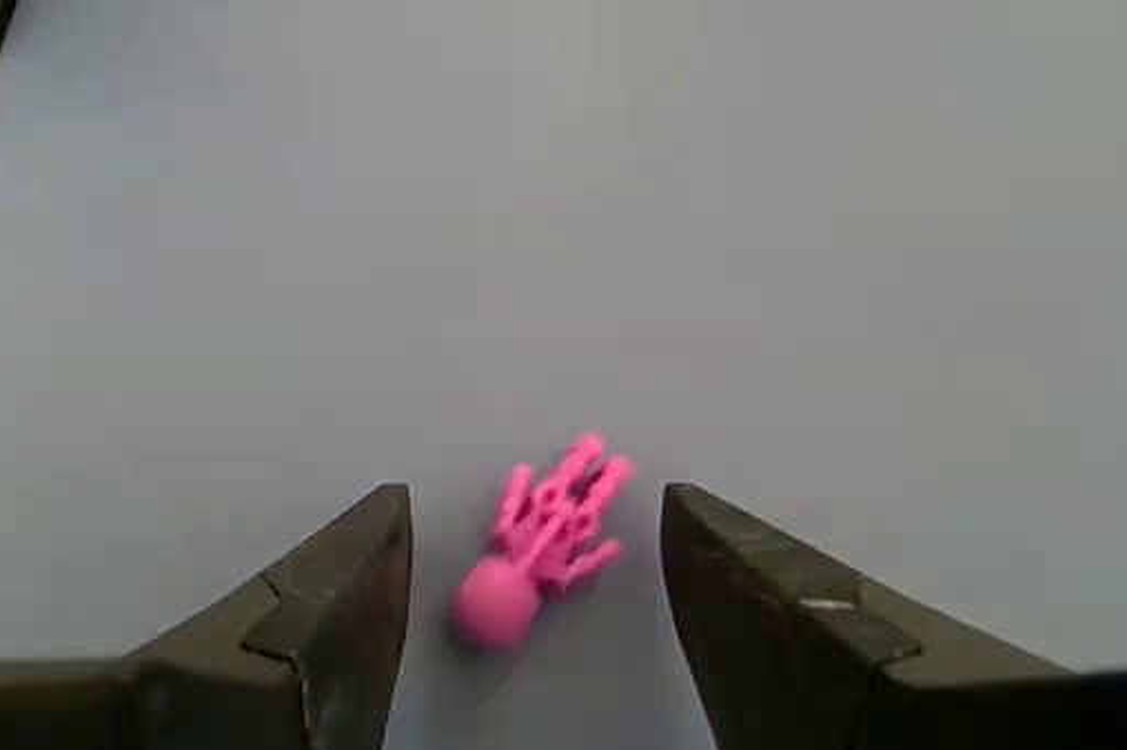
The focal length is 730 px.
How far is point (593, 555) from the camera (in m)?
0.11
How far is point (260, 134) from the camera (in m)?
0.15
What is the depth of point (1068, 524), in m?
0.13
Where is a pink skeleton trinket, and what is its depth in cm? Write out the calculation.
Pixel: (549, 555)
Opposite edges: (453, 609), (626, 459)
Apparent span = sqrt((626 - 453)^2 + (609 - 459)^2) = 229 px
Physical span: about 3.5 cm
Distance = focal length * physical span / apparent span = 730 * 3.5 / 229 = 11.2 cm
